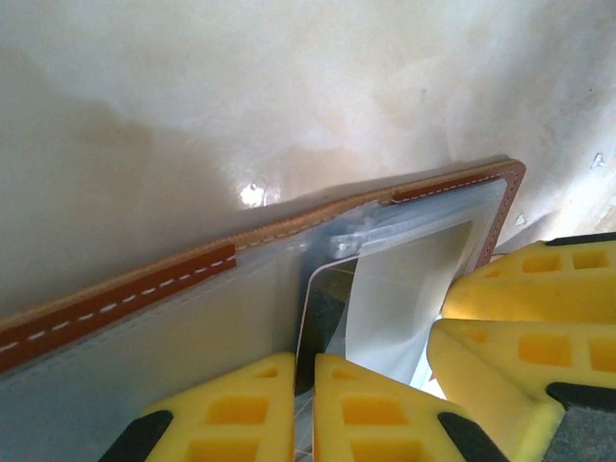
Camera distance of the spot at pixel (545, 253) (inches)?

4.6in

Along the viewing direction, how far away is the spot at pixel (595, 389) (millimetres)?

70mm

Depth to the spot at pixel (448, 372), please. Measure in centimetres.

10.0cm

